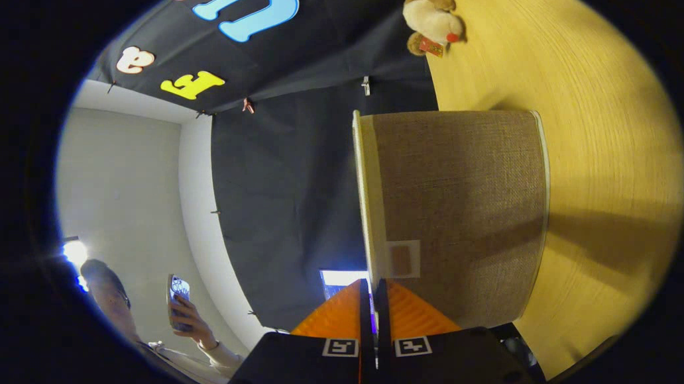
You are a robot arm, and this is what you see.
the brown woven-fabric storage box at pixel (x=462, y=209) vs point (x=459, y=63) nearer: the brown woven-fabric storage box at pixel (x=462, y=209)
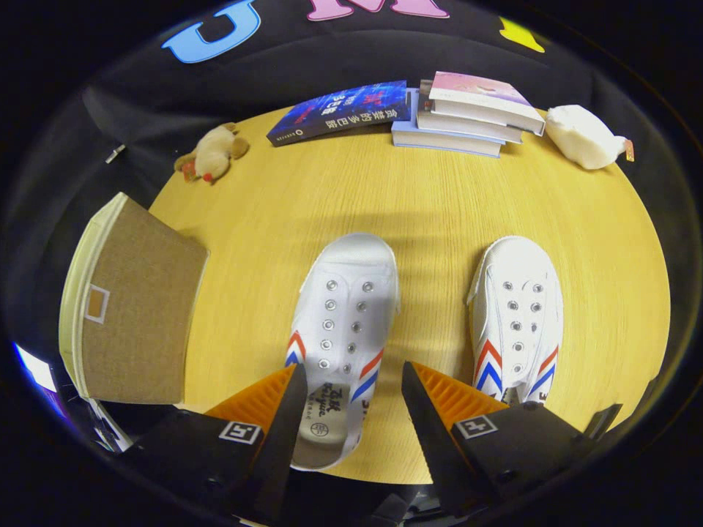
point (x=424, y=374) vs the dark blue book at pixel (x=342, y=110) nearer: point (x=424, y=374)
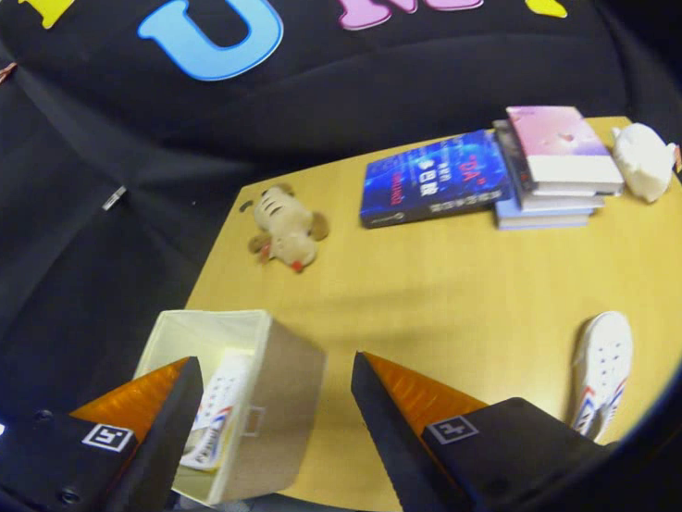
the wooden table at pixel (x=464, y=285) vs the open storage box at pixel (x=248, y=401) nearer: the open storage box
